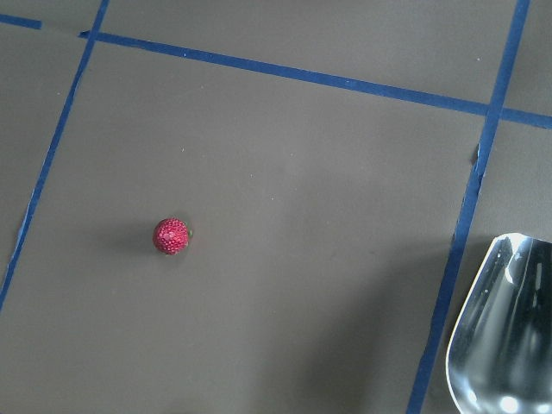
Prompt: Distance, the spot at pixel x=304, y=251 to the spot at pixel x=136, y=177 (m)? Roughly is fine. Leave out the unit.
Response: 0.18

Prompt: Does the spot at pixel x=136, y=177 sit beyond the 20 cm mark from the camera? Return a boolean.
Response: true

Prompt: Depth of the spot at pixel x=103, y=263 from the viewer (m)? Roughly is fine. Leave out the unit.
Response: 0.38

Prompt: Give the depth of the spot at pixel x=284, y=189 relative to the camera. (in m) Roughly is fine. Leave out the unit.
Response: 0.35

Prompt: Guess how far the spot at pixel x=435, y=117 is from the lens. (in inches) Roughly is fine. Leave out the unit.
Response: 13

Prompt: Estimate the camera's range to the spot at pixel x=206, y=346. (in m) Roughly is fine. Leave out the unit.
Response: 0.35

